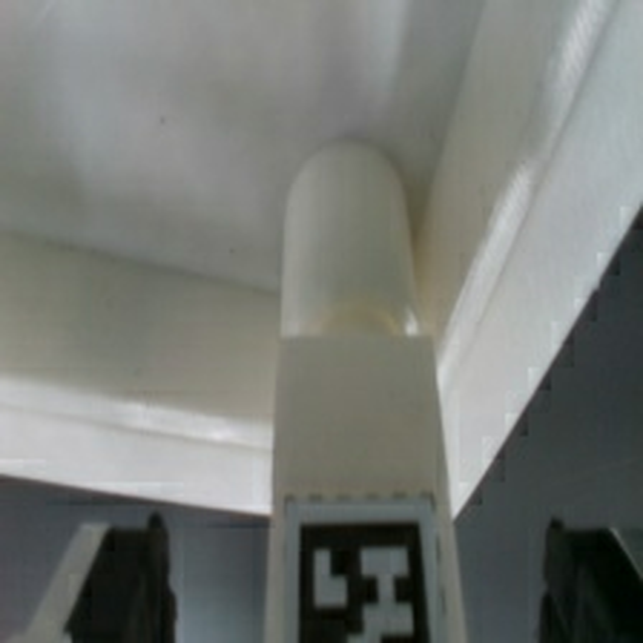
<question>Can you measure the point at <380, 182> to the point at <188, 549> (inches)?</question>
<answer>6.1 inches.</answer>
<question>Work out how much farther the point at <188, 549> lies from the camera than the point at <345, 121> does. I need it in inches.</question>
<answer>4.3 inches.</answer>
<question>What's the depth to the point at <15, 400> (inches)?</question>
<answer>4.4 inches.</answer>
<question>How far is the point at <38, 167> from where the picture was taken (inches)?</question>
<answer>4.5 inches.</answer>
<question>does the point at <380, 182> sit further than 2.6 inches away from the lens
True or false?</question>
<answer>True.</answer>
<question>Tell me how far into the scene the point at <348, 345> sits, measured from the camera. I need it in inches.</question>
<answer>3.5 inches.</answer>
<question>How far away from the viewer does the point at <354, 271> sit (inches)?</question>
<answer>3.8 inches.</answer>
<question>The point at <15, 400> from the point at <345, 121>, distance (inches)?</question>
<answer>3.5 inches.</answer>
